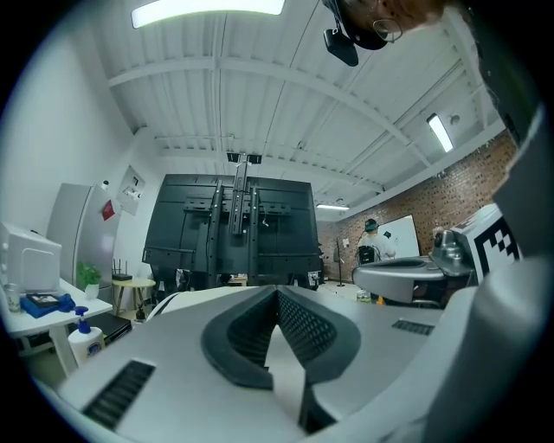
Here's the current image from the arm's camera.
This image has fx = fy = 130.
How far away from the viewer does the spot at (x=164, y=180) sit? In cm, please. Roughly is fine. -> 85
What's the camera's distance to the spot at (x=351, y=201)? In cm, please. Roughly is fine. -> 460
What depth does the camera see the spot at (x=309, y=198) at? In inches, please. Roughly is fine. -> 40
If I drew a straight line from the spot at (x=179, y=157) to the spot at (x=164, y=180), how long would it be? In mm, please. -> 1697
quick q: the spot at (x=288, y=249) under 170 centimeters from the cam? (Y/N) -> Y
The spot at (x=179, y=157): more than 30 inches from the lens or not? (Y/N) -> Y
